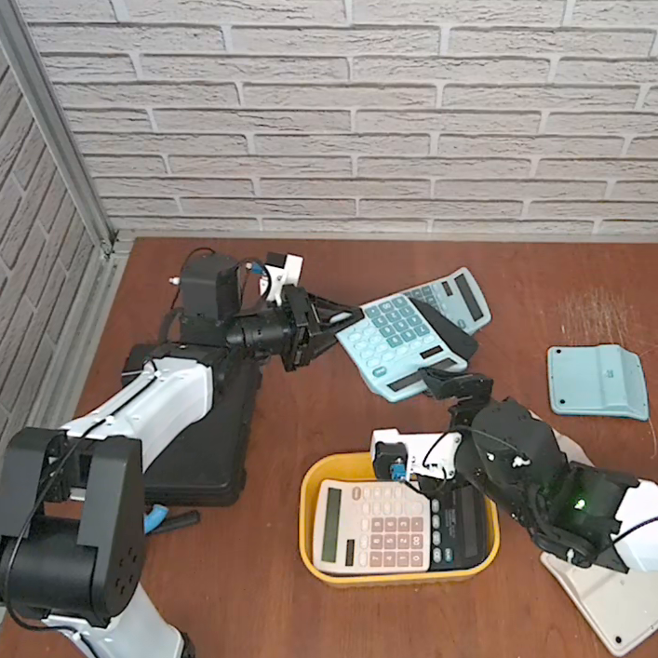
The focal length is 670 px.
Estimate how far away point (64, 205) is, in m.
1.135
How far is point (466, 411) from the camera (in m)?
0.704
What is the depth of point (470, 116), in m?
1.075
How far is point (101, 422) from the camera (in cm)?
53.1
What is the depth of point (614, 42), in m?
0.979
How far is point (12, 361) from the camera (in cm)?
97.9
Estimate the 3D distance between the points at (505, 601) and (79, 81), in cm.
95.8
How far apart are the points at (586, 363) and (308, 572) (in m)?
0.523
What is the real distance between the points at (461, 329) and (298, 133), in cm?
41.4
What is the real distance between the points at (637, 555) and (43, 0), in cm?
100.2
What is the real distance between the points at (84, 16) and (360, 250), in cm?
55.6
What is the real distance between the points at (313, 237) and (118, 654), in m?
0.809
